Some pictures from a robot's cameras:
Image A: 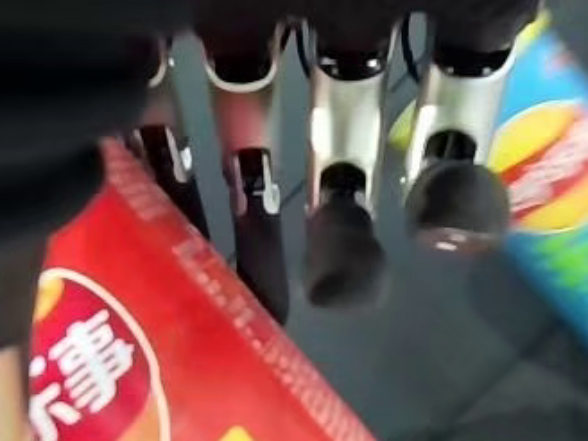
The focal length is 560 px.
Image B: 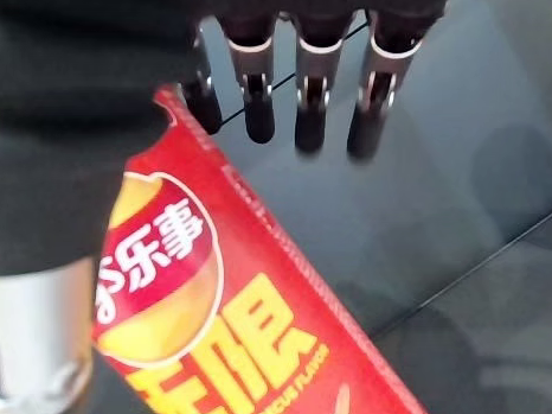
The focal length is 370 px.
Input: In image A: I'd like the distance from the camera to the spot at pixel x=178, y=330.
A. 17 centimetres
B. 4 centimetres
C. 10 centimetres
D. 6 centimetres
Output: C
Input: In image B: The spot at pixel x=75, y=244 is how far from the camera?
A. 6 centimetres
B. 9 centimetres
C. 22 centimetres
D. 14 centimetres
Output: A
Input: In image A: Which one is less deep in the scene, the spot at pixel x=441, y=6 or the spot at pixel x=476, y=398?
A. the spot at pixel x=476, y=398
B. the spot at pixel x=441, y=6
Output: B
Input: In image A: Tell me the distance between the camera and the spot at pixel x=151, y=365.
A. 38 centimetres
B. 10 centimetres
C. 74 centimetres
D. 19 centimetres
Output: B
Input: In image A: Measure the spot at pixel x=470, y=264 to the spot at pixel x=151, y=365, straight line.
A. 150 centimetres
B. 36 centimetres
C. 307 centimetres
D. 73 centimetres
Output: B
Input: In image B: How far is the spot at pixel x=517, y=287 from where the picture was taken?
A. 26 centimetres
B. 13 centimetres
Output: A
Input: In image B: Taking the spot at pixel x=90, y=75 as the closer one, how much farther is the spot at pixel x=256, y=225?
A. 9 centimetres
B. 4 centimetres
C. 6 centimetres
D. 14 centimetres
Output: C
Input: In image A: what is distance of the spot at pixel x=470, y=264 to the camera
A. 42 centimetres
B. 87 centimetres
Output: A
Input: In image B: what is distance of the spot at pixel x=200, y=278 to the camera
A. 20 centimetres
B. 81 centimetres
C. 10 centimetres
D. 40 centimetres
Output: C
